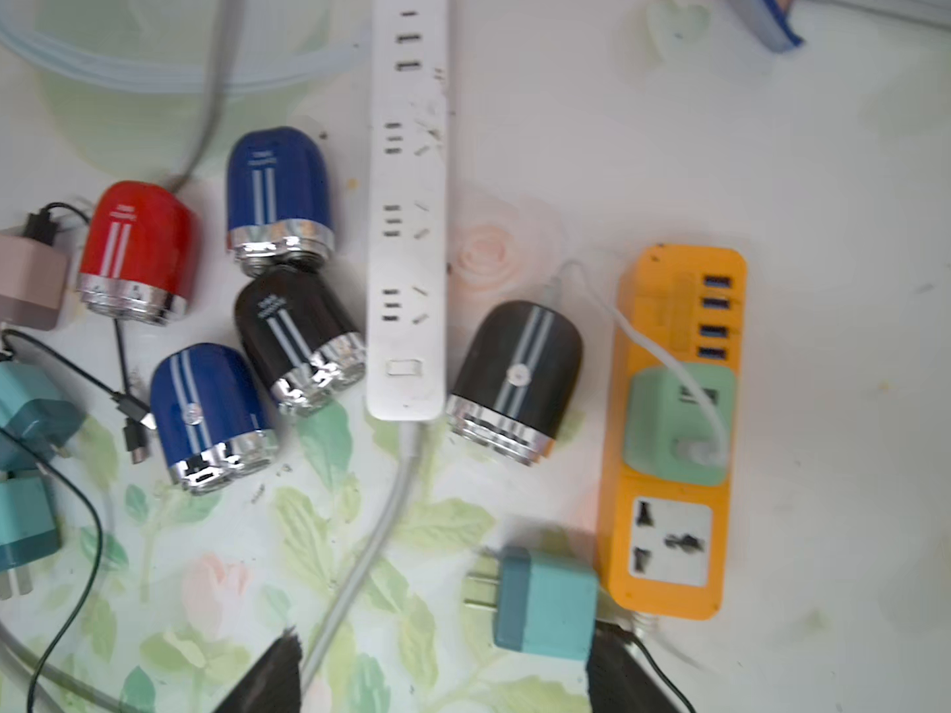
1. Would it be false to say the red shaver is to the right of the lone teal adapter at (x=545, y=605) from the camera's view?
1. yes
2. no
1. yes
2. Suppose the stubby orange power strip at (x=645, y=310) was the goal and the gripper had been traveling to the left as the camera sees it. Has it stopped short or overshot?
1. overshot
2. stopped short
1. overshot
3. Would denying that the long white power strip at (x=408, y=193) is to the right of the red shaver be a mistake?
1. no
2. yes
2. yes
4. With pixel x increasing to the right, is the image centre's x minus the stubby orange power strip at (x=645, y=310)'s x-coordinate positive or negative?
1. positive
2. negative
2. negative
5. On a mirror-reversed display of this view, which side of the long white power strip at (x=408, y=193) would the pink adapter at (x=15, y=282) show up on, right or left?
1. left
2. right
2. right
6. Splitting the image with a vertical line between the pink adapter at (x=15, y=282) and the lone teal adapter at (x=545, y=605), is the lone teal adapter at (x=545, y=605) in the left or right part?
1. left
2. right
2. right
